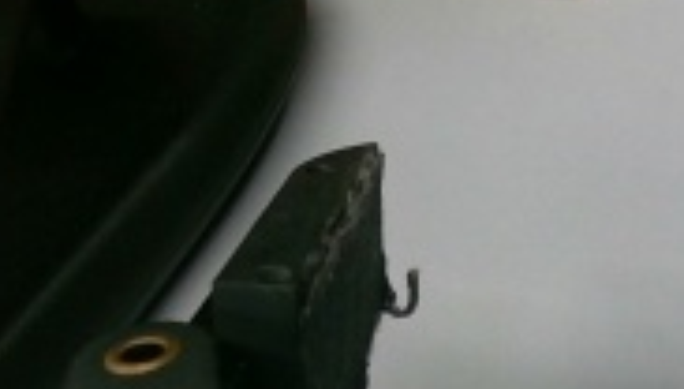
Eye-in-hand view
[INFO] line length point (439, 387) to point (644, 57) (inches): 3.8
[INFO] point (678, 147) depth (inches): 6.7
[INFO] point (562, 72) to point (577, 364) dist (inches): 3.1
[INFO] estimated depth of point (342, 289) (inches): 3.3
[INFO] depth of point (99, 203) (inches): 6.9
[INFO] point-to-point distance point (678, 147)–point (342, 289) (inches): 4.6
